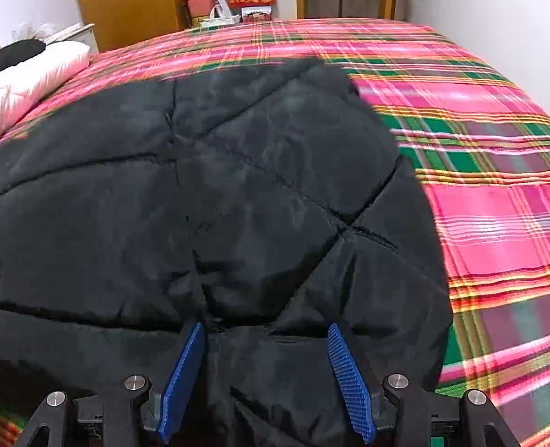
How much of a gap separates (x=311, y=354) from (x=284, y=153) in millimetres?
99

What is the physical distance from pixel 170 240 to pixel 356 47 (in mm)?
663

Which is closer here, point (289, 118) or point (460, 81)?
point (289, 118)

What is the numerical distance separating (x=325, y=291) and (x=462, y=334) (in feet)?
0.40

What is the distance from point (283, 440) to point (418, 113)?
401mm

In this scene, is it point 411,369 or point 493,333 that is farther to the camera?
point 493,333

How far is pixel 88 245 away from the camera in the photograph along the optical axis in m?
0.12

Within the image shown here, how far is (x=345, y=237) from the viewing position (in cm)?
12.6

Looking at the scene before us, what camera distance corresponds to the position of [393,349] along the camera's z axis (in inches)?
4.17

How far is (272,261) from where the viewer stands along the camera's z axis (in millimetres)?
120

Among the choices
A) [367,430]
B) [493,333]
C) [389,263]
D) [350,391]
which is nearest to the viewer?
[367,430]

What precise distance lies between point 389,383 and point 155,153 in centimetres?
15.4

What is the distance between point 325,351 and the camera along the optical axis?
4.19 inches

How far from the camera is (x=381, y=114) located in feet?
1.10

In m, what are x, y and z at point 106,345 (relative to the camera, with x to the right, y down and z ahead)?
(-0.075, 0.053, 0.101)

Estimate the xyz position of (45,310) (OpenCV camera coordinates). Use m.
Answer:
(-0.117, 0.040, 0.103)

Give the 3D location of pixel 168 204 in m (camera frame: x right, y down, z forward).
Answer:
(-0.051, -0.010, 0.130)

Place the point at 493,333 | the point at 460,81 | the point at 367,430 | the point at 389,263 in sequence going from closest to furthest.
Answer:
the point at 367,430 < the point at 389,263 < the point at 493,333 < the point at 460,81

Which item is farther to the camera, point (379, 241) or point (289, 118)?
point (289, 118)

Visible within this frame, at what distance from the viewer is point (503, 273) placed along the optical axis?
0.17 meters

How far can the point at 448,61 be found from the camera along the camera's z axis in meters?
0.47

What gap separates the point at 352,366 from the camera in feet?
0.26

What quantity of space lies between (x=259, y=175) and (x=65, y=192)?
0.11 m
